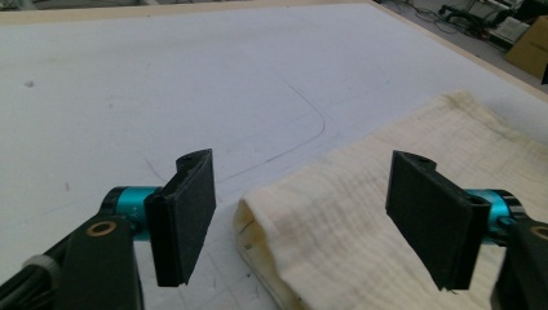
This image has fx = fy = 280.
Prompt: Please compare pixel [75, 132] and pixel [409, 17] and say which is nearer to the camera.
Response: pixel [75, 132]

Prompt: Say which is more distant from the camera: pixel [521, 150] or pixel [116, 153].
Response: pixel [521, 150]

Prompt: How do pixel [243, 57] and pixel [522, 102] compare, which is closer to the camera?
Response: pixel [243, 57]

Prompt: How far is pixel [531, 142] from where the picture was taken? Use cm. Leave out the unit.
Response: 28.3

